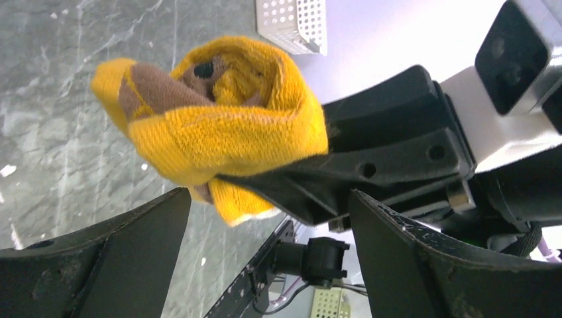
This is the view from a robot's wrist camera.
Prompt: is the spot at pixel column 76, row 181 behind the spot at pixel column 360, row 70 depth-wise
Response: No

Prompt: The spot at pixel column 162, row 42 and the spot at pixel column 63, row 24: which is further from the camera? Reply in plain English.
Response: Checking the spot at pixel column 162, row 42 against the spot at pixel column 63, row 24, the farther from the camera turns out to be the spot at pixel column 162, row 42.

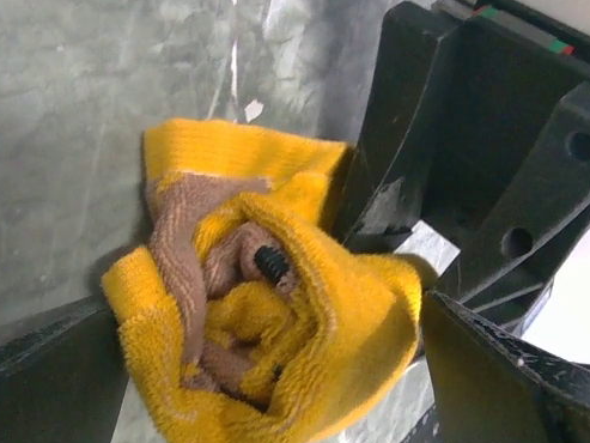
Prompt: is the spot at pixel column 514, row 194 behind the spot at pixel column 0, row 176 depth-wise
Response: Yes

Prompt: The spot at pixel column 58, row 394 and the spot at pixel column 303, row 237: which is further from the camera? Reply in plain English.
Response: Checking the spot at pixel column 58, row 394 against the spot at pixel column 303, row 237, the farther from the camera turns out to be the spot at pixel column 303, row 237.

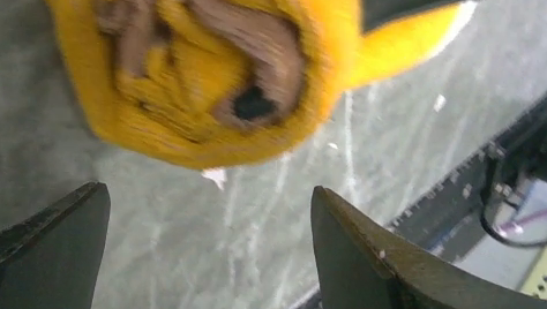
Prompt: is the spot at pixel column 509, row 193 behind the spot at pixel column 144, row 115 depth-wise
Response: Yes

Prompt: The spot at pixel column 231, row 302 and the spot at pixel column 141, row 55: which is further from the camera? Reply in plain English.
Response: Checking the spot at pixel column 231, row 302 against the spot at pixel column 141, row 55, the farther from the camera turns out to be the spot at pixel column 231, row 302.

